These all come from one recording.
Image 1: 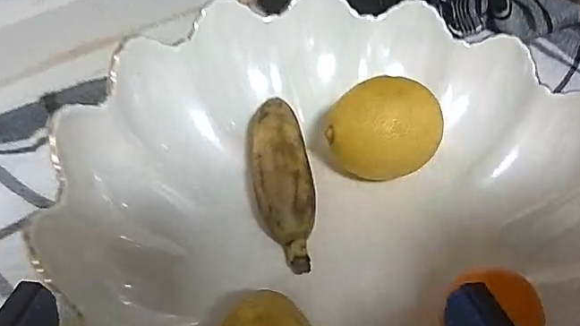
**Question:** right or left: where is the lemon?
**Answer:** right

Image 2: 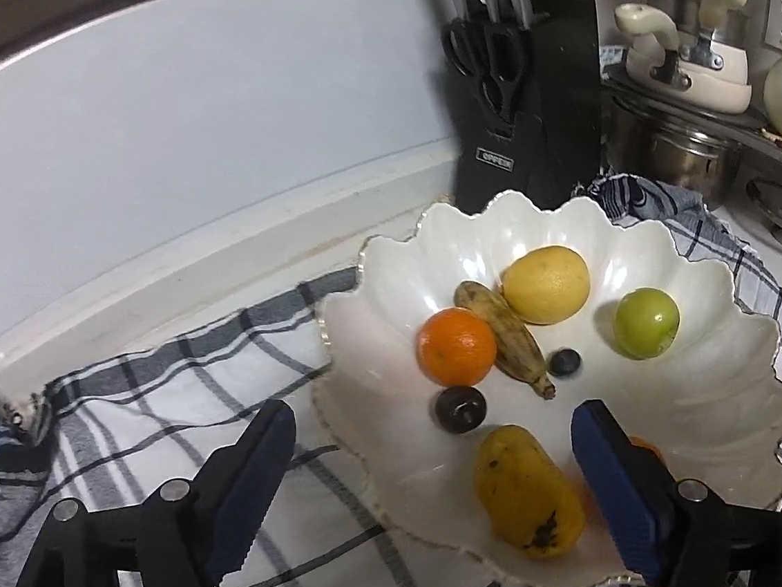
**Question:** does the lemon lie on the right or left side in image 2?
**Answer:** right

